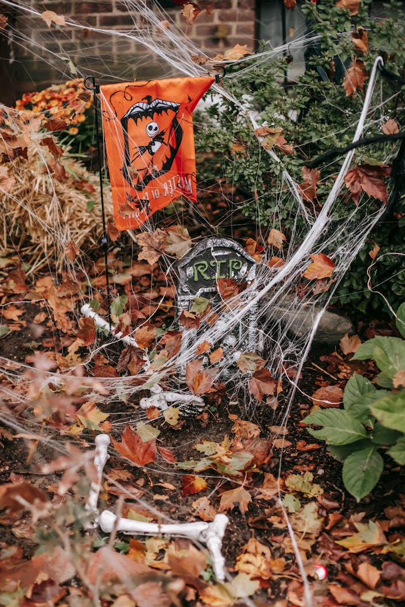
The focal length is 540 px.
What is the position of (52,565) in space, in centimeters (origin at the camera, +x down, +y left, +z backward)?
(94, 53, -192)

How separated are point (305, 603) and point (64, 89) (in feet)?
13.6

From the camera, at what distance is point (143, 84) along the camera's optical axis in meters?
2.81

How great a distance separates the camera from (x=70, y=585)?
1.89m

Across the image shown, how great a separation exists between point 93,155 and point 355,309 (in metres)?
2.71

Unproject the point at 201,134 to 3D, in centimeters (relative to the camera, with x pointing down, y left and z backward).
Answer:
(-108, 0, -349)

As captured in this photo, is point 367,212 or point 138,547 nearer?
point 138,547

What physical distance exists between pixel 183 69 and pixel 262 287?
127 centimetres

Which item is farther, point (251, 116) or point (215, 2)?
point (215, 2)

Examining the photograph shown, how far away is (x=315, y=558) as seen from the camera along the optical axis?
2.02 meters

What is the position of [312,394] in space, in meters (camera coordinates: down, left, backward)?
(0.47, -0.58, -2.84)

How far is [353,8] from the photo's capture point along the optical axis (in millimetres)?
2885

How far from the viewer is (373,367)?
115 inches

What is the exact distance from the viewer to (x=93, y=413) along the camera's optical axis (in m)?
2.62

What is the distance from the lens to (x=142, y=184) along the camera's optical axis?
2.93 m

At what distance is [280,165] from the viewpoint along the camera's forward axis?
2994 millimetres

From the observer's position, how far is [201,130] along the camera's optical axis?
11.6 feet

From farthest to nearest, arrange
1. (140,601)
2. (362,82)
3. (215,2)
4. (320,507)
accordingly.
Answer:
(215,2)
(362,82)
(320,507)
(140,601)

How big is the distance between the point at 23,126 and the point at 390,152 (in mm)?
2096

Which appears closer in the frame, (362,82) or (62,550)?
(62,550)

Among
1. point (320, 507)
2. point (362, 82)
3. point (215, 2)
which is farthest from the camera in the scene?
point (215, 2)

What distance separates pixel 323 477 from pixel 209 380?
0.69 metres

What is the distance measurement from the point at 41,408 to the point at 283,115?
2.11m
